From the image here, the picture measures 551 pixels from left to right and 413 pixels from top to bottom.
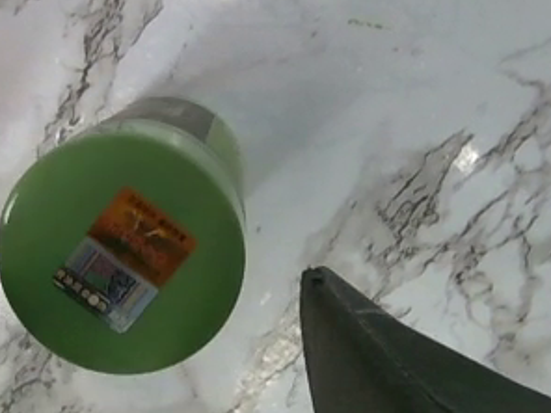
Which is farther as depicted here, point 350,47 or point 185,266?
point 350,47

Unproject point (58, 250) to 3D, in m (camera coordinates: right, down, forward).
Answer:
(-0.042, 0.008, 0.136)

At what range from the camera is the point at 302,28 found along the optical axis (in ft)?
0.773

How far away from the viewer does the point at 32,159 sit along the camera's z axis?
23.9 centimetres

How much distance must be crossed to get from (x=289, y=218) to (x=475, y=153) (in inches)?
2.52

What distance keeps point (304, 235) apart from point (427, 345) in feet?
0.491

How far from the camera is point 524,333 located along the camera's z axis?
262mm

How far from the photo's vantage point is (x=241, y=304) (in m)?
0.255

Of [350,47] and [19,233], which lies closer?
[19,233]

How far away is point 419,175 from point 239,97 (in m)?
0.065

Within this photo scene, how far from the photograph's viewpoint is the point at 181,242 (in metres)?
0.137

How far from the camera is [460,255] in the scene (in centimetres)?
25.5

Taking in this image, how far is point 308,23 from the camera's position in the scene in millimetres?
235

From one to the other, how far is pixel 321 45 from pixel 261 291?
3.34 inches

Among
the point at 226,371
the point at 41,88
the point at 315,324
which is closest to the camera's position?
the point at 315,324

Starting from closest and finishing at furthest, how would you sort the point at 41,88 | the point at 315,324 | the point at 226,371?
1. the point at 315,324
2. the point at 41,88
3. the point at 226,371

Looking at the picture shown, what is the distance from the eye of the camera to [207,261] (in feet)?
0.452

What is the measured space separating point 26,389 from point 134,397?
40 mm

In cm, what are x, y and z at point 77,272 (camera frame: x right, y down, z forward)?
(-3.8, 1.3, 13.7)

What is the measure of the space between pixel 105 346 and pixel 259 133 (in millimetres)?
117

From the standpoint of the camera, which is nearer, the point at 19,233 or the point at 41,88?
the point at 19,233

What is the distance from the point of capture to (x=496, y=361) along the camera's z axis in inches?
10.39

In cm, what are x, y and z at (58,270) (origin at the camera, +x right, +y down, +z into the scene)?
(-4.2, 1.2, 13.7)
